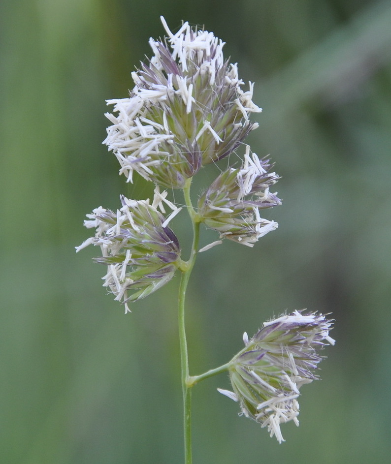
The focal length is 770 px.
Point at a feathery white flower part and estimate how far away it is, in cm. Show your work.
Position in the image: (180, 109)
Opposite edges: (131, 180), (223, 43)
Apparent size = √((223 − 131)² + (180 − 43)²) = 165 px
Physical size ≈ 2.0 cm
Depth = focal length × physical size / apparent size = 770 × 2.0 / 165 = 9.3 cm
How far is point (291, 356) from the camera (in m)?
0.092
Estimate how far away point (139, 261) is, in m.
0.094
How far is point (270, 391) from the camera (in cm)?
9.2
